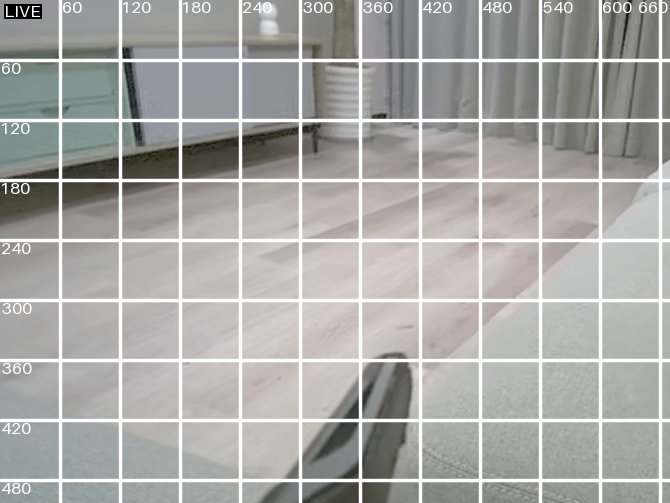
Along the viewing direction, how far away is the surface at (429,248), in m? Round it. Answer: 2.0 metres
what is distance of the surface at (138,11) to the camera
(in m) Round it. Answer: 2.8 metres
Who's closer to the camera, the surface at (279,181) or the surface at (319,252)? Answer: The surface at (319,252)
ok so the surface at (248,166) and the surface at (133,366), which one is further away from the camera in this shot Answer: The surface at (248,166)
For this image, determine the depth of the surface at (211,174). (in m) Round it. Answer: 2.8 metres
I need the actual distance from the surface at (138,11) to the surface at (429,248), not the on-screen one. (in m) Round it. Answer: 1.5 metres
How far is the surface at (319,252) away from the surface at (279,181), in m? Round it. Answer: 0.8 metres
